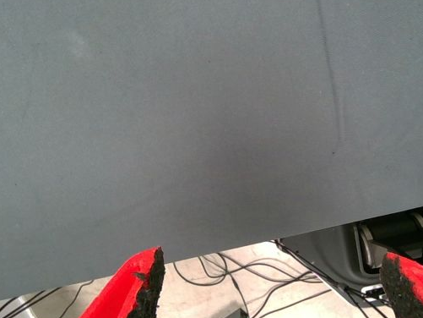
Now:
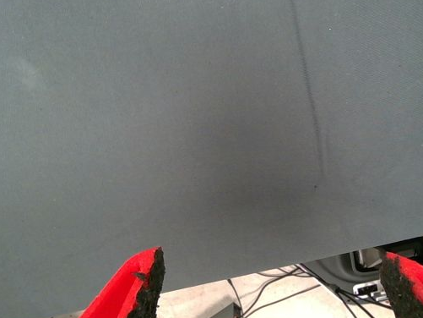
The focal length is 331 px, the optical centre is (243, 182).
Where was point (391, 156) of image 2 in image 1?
[403, 124]
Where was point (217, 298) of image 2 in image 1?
[224, 303]
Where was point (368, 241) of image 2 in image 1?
[382, 208]
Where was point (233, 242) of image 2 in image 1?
[256, 207]
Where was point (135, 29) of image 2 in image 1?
[175, 3]
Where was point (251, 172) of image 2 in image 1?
[274, 138]
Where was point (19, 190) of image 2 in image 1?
[61, 154]
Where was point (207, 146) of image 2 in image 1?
[234, 113]
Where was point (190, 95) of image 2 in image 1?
[221, 64]
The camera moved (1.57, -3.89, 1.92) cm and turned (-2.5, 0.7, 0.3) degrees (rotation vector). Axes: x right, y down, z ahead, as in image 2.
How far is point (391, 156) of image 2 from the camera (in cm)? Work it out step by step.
In image 1: (403, 124)
Lens distortion: small
With the camera's turn undone = (403, 124) rotated by (2.5, -0.7, -0.3) degrees = (399, 109)
Parallax in y = 109 - 156 = -47 px
Pixels from centre = 109 - 182 = -73 px
Depth = (focal length × move down - pixels from centre × move ahead) / parallax = (331 × (-3.89) - (-73) × 1.92) / (-47) = (-1287.59 - (-140.16)) / (-47) = -1147.43 / (-47) = 24.4 cm
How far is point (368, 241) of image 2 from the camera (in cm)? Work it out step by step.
In image 1: (382, 208)
Lens distortion: small
With the camera's turn undone = (382, 208) rotated by (2.5, -0.7, -0.3) degrees = (377, 193)
Parallax in y = 193 - 241 = -48 px
Pixels from centre = 193 - 182 = 11 px
Depth = (focal length × move down - pixels from centre × move ahead) / parallax = (331 × (-3.89) - 11 × 1.92) / (-48) = (-1287.59 - 21.12) / (-48) = -1308.71 / (-48) = 27.3 cm
